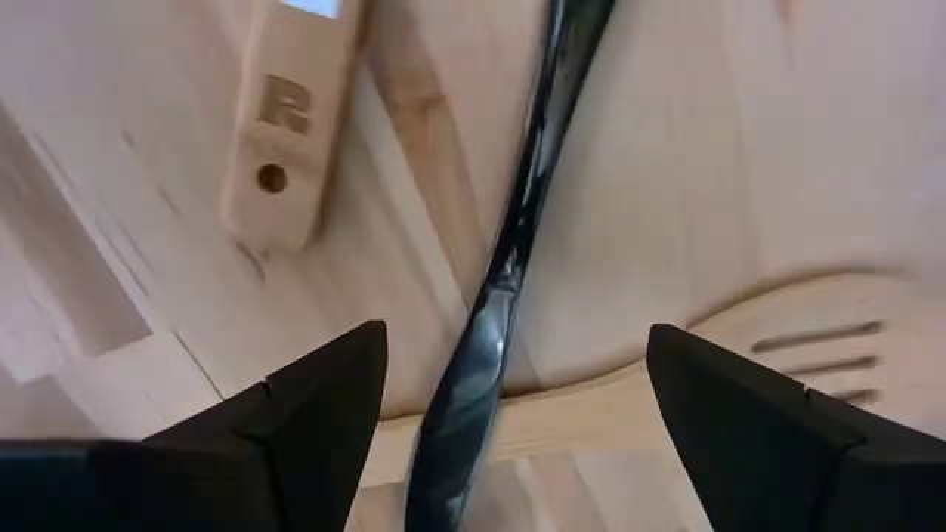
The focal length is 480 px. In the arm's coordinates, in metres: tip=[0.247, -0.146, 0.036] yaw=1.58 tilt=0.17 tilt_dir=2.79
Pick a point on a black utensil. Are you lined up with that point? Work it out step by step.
Black utensil: at (503, 281)
Going straight down, the gripper lands at: (503, 314)
Gap right in the image ≈ -0.001 m
Gap up in the image ≈ 0.010 m
Image right, in the arm's axes = (cos(yaw), sin(yaw)) = (cos(1.58), sin(1.58)) = (-0.009, 1.000)
Image up, in the arm's axes = (-sin(yaw), cos(yaw)) = (-1.000, -0.009)
Move = gap right × image right + gap up × image up = -0.001 × (-0.009, 1.000) + 0.010 × (-1.000, -0.009) = (-0.010, -0.001) m
Goal = tip + move = (0.247, -0.146) + (-0.010, -0.001) = (0.237, -0.147) m
Distance to move = √((-0.010)² + (-0.001)²) = 0.010 m
Lined up (within 0.02 m)? 0.010 < 0.02, so yes
